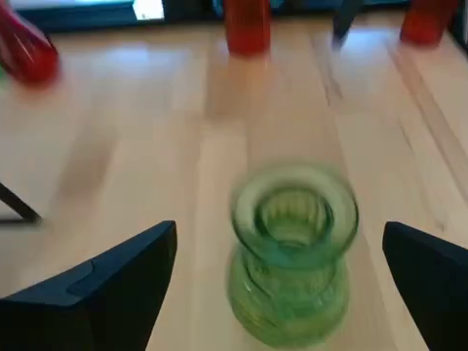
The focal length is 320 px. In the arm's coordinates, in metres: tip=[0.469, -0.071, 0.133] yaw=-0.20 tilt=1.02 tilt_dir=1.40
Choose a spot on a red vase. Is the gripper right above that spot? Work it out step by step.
Red vase: pixel (26, 52)
Spot straight below the gripper: (274, 327)
Offset right in the image ≈ -0.283 m
Offset up in the image ≈ 0.300 m
Image right, in the arm's axes = (cos(yaw), sin(yaw)) = (cos(-0.20), sin(-0.20)) = (0.980, -0.199)
Image up, in the arm's axes = (-sin(yaw), cos(yaw)) = (0.199, 0.980)
Move = offset right · image right + offset up · image up = -0.283 · (0.980, -0.199) + 0.300 · (0.199, 0.980) = (-0.218, 0.350) m
Target = tip + move = (0.469, -0.071) + (-0.218, 0.350) = (0.251, 0.279) m
Distance to move = √((-0.218)² + 0.350²) = 0.412 m
Lined up (within 0.02 m)? 0.412 ≥ 0.02, so no
